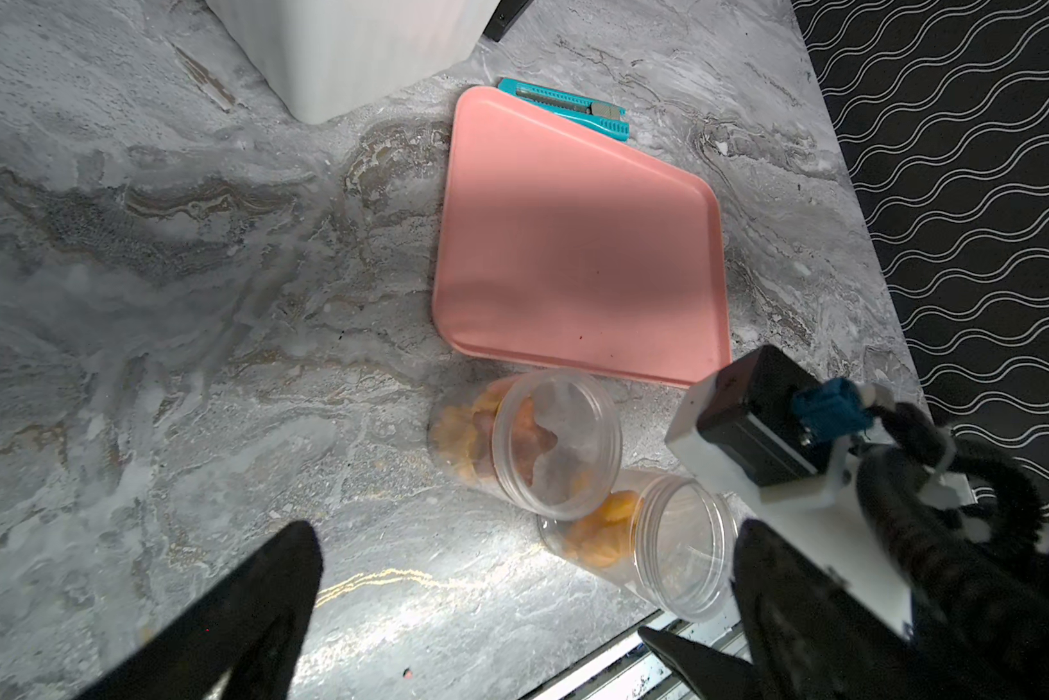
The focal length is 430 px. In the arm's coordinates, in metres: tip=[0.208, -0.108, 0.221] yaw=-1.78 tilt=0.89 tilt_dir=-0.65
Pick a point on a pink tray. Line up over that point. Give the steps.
Pink tray: at (578, 269)
Where the gripper would land: (374, 489)
Offset right in the image ≈ 0.155 m
Offset up in the image ≈ 0.166 m
Image right, in the arm's axes = (cos(yaw), sin(yaw)) = (cos(-1.78), sin(-1.78)) = (-0.208, -0.978)
Image up, in the arm's axes = (-sin(yaw), cos(yaw)) = (0.978, -0.208)
Move = offset right × image right + offset up × image up = 0.155 × (-0.208, -0.978) + 0.166 × (0.978, -0.208) = (0.130, -0.186) m
New position = tip + move = (0.208, -0.108) + (0.130, -0.186) = (0.338, -0.294) m
Distance to move = √(0.130² + (-0.186)²) = 0.227 m
Lined up before the move (within 0.02 m)? 0.227 ≥ 0.02, so no
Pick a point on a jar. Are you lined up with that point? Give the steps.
Jar: at (527, 437)
Where the gripper would land: (374, 489)
Offset right in the image ≈ 0.046 m
Offset up in the image ≈ 0.026 m
Image right, in the arm's axes = (cos(yaw), sin(yaw)) = (cos(-1.78), sin(-1.78)) = (-0.208, -0.978)
Image up, in the arm's axes = (-sin(yaw), cos(yaw)) = (0.978, -0.208)
Move = offset right × image right + offset up × image up = 0.046 × (-0.208, -0.978) + 0.026 × (0.978, -0.208) = (0.016, -0.050) m
New position = tip + move = (0.208, -0.108) + (0.016, -0.050) = (0.224, -0.158) m
Distance to move = √(0.016² + (-0.050)²) = 0.052 m
Lined up (within 0.02 m)? 0.052 ≥ 0.02, so no
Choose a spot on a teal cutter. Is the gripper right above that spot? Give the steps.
Teal cutter: at (595, 113)
Where the gripper would land: (374, 489)
Offset right in the image ≈ 0.174 m
Offset up in the image ≈ 0.318 m
Image right, in the arm's axes = (cos(yaw), sin(yaw)) = (cos(-1.78), sin(-1.78)) = (-0.208, -0.978)
Image up, in the arm's axes = (-sin(yaw), cos(yaw)) = (0.978, -0.208)
Move = offset right × image right + offset up × image up = 0.174 × (-0.208, -0.978) + 0.318 × (0.978, -0.208) = (0.275, -0.236) m
New position = tip + move = (0.208, -0.108) + (0.275, -0.236) = (0.483, -0.344) m
Distance to move = √(0.275² + (-0.236)²) = 0.362 m
Lined up (within 0.02 m)? 0.362 ≥ 0.02, so no
